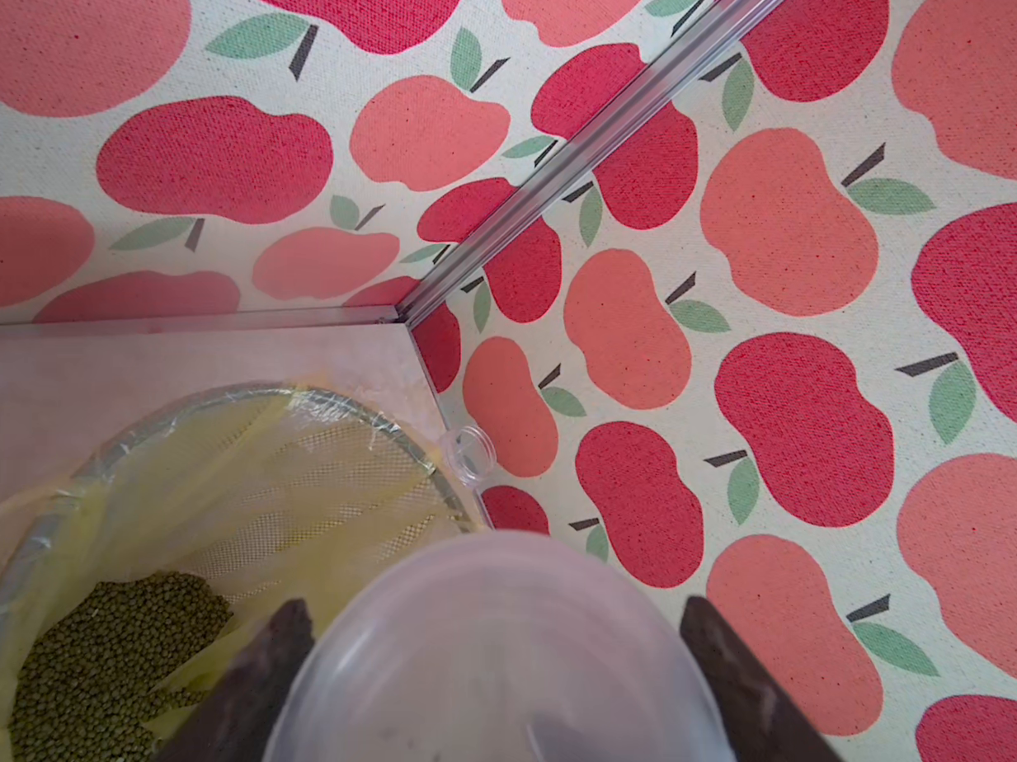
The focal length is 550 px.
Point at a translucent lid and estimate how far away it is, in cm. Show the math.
Position in the image: (524, 711)
Edge pixels: (301, 673), (699, 673)
Apparent span = 699 - 301 = 398 px
True span ≈ 5.8 cm
Distance = focal length × true span / apparent span = 550 × 5.8 / 398 = 8.0 cm
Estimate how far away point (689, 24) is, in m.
0.598
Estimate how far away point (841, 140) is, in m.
0.541
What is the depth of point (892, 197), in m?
0.516
